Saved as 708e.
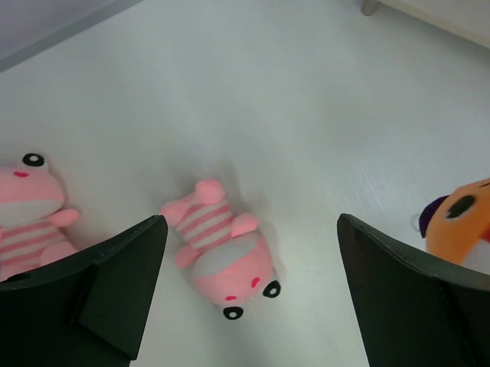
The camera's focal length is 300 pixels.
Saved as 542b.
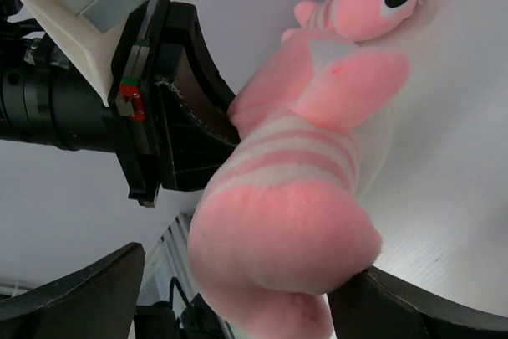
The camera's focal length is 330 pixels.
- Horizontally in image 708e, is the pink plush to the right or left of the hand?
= left
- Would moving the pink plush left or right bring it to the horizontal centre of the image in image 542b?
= left
